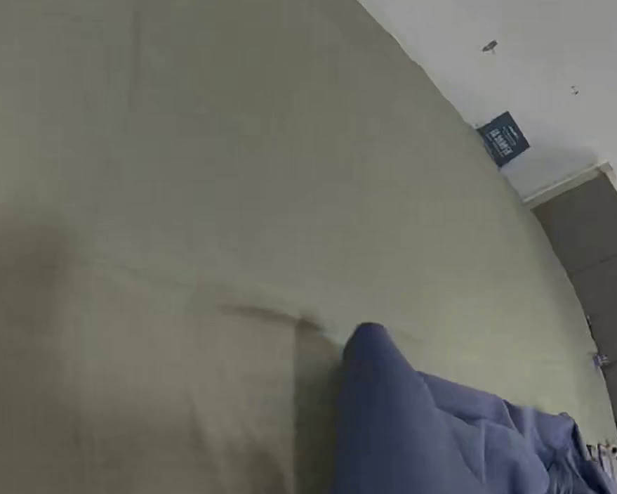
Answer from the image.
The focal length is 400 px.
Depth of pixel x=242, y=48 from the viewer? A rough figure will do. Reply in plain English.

About 0.28 m from the camera.

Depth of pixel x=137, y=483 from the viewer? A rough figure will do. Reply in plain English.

About 0.10 m from the camera.

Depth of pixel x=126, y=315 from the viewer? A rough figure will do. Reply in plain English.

About 0.12 m from the camera.

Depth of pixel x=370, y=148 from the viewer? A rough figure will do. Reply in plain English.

About 0.36 m from the camera.

